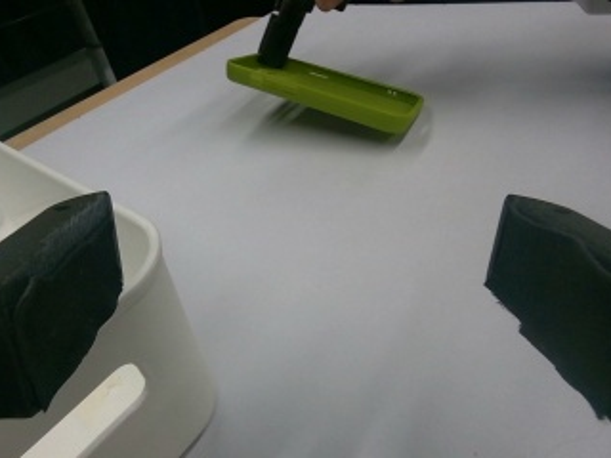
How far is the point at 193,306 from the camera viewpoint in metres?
0.22

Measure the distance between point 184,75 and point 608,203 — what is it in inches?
17.12

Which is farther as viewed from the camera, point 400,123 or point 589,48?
point 589,48

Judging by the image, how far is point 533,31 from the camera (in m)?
0.45

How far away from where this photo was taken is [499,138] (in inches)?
12.02

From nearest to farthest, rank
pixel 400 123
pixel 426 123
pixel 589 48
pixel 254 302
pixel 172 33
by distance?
pixel 254 302 < pixel 400 123 < pixel 426 123 < pixel 589 48 < pixel 172 33

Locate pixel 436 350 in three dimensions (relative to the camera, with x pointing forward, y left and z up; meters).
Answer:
(0.185, -0.057, -0.053)

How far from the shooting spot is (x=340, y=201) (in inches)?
10.65

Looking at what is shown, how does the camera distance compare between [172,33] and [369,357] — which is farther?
[172,33]

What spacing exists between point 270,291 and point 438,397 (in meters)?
0.10

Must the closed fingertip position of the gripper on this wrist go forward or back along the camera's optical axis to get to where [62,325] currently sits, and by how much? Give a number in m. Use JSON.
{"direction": "back", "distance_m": 0.045}

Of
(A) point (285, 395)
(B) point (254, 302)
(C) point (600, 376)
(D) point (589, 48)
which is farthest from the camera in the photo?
(D) point (589, 48)

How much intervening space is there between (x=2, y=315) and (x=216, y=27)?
1.65 metres

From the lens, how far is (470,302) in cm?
20.2

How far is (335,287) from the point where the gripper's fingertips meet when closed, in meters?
0.11

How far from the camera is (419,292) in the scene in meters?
0.21

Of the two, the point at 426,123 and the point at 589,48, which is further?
the point at 589,48

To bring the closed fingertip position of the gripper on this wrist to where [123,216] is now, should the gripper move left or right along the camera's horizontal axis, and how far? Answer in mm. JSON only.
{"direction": "left", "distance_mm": 63}

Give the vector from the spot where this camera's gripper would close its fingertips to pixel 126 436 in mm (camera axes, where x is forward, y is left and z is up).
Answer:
(10, 57, -57)

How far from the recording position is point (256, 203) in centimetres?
28.0

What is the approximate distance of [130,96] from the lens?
456 millimetres

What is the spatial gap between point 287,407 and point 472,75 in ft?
1.13

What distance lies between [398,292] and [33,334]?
0.17 metres

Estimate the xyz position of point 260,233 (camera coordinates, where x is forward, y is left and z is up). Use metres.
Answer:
(0.256, 0.028, -0.003)

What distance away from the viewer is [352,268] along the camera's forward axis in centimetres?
22.6

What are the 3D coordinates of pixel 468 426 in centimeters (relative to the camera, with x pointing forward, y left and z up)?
(16.0, -6.1, -7.4)
